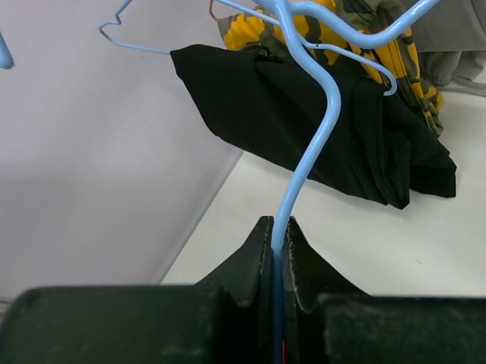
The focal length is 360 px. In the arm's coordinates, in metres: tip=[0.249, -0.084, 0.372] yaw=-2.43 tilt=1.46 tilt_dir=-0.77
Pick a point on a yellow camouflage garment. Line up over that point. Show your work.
Yellow camouflage garment: at (380, 16)
Going straight down, the gripper lands at: (473, 334)
Offset right in the image: about 0.041 m (as if seen from straight overhead; perspective puts the point's pixel left of the landing spot)
Offset up in the image: about 0.209 m
Image right, in the arm's axes = (cos(yaw), sin(yaw)) = (cos(-2.43), sin(-2.43)) = (-0.757, -0.653)
Image up, in the arm's axes = (-sin(yaw), cos(yaw)) = (0.653, -0.757)
Move = offset right * image right + offset up * image up = 0.041 * (-0.757, -0.653) + 0.209 * (0.653, -0.757) = (0.105, -0.185) m
Goal = tip + move = (0.249, -0.084) + (0.105, -0.185) = (0.354, -0.269) m
Distance to move = sqrt(0.105^2 + (-0.185)^2) = 0.213 m
Lined up to begin with (within 0.02 m)? 0.213 >= 0.02, so no
